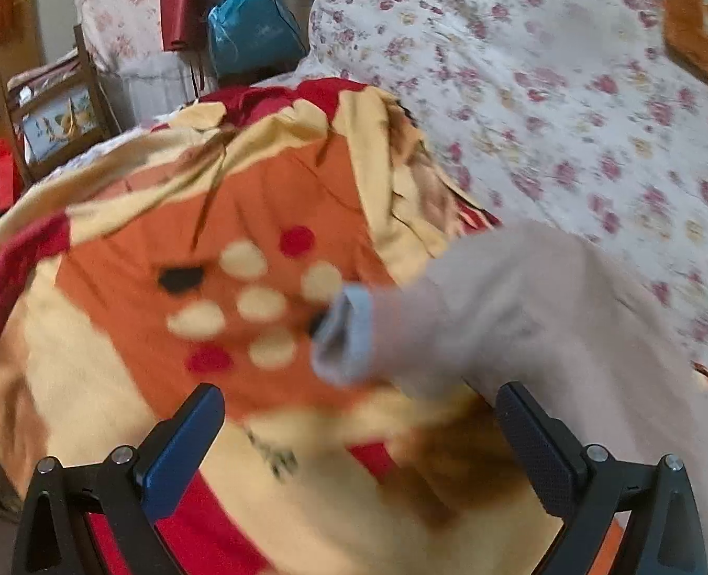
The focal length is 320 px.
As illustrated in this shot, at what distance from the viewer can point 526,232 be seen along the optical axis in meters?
0.183

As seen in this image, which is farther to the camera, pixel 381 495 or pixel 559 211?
pixel 559 211

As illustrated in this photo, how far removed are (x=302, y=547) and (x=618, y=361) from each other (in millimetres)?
227

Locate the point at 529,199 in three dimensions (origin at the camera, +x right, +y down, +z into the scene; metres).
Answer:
(0.183, -0.093, 0.294)

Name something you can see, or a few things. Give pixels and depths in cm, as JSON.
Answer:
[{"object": "blanket", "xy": [272, 460], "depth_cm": 15.9}]

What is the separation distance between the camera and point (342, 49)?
42.1 cm

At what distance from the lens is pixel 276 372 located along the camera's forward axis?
0.644 feet

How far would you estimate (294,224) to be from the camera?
23.8cm

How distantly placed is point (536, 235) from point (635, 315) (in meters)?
0.094

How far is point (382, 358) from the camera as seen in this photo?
0.141 m

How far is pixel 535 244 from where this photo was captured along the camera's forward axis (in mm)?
189

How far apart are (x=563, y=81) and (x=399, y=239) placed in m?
0.281

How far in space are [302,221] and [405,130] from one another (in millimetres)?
165

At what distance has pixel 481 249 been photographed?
163 millimetres

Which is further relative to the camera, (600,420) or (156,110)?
(156,110)

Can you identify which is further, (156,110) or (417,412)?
(156,110)

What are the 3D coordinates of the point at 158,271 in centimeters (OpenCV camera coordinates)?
(-12.7, -1.1, 18.3)

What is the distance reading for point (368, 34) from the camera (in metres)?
0.380
